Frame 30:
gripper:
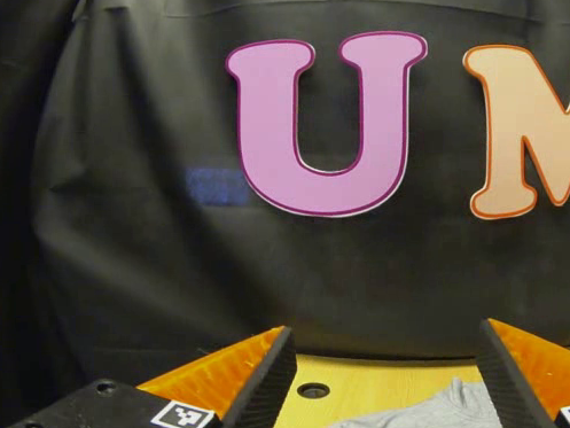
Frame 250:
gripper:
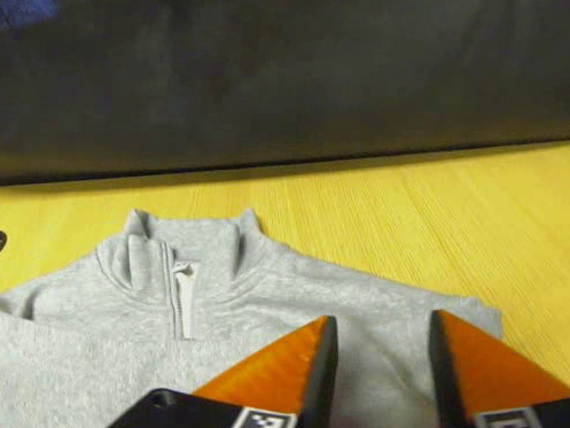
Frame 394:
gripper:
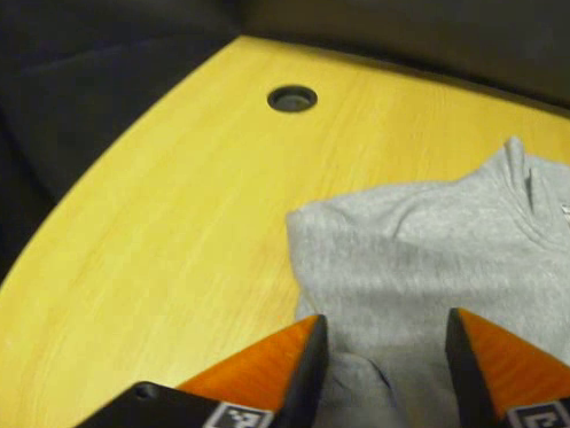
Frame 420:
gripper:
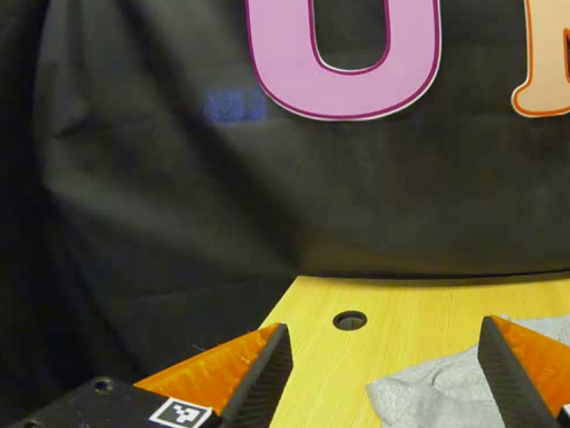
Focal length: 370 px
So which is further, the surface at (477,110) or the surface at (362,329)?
The farther one is the surface at (362,329).

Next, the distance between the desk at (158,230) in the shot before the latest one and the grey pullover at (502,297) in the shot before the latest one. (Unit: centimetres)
Around 26.1 cm, point to point.

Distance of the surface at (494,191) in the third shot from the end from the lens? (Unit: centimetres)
Approximately 38.7 cm.

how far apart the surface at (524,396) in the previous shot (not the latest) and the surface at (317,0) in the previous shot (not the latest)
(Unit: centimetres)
Roughly 42.9 cm.

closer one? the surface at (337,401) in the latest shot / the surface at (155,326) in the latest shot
The surface at (337,401) in the latest shot is closer.

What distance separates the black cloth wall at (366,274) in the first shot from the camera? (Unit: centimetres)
58.6 cm or so.

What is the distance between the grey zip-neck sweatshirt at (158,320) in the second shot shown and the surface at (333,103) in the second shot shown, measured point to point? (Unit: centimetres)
About 29.8 cm, straight-line.

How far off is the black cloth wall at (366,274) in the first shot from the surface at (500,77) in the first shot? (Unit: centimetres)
Roughly 43.4 cm in a straight line.

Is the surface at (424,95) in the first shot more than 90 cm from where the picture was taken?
nope

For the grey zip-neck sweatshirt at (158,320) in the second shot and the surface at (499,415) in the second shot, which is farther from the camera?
I think the grey zip-neck sweatshirt at (158,320) in the second shot.

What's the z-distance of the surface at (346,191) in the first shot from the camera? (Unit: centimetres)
It's roughly 57.0 cm from the lens.

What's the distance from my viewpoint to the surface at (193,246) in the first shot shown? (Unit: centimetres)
I'd estimate 66.0 cm.

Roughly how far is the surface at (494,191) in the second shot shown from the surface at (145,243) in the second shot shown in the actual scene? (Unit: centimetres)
Somewhere around 39.3 cm.

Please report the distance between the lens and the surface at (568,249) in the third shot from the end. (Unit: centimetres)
Approximately 30.0 cm.

